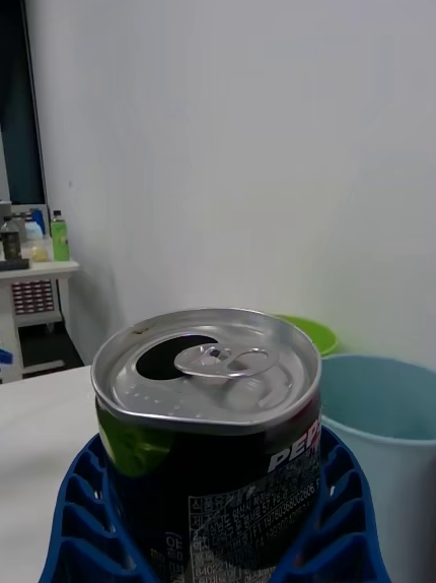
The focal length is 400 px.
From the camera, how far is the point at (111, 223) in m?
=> 1.54 m
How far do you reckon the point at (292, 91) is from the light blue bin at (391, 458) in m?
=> 0.49 m
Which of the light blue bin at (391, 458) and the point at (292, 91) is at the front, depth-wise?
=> the light blue bin at (391, 458)
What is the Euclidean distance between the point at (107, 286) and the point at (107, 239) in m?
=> 0.23 m
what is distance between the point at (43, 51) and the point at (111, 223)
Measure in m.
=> 1.59 m
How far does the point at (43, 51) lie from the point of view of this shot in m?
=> 2.39 m
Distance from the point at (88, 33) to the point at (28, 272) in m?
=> 0.93 m
